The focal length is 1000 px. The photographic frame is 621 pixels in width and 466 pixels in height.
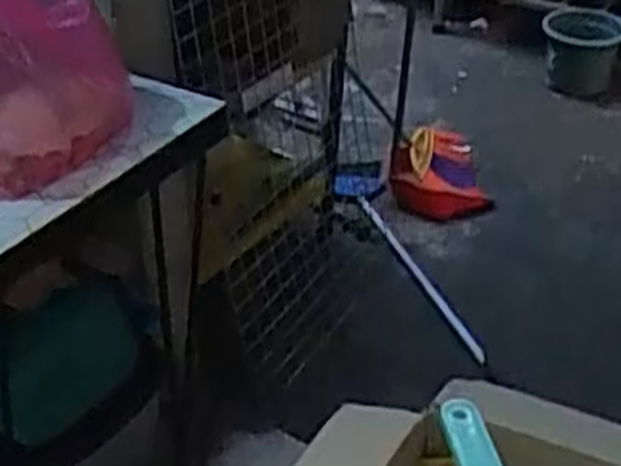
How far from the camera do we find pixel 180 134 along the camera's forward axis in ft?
4.495

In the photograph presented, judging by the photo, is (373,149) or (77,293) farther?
(373,149)

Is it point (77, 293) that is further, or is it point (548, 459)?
point (77, 293)

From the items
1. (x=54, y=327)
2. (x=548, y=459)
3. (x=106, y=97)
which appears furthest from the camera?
(x=54, y=327)

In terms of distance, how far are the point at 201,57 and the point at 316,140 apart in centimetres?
65.6

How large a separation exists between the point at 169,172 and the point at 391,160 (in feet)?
4.960

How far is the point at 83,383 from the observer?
1510 millimetres

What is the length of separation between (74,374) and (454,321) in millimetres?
1229

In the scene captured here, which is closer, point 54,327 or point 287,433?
point 54,327

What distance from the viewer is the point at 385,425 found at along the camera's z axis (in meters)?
1.071

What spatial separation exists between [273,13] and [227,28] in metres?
0.110

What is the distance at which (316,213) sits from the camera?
242.2cm

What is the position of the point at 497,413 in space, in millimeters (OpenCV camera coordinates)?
(200, 193, 1092)

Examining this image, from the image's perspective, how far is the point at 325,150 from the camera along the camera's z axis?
223.1 cm

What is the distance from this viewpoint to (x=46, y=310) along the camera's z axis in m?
1.377

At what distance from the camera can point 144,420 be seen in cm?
167.7

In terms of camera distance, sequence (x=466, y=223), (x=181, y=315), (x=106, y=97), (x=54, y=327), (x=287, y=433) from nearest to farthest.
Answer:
(x=106, y=97)
(x=54, y=327)
(x=181, y=315)
(x=287, y=433)
(x=466, y=223)

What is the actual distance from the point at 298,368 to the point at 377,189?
686 millimetres

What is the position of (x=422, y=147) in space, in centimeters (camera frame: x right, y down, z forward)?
(30.0, -22.9, 269.2)

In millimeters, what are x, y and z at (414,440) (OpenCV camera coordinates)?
(114, 227, 1113)

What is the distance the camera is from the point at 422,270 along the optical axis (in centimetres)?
252.3

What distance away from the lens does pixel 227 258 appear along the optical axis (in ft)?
6.550

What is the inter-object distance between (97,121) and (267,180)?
0.867 meters
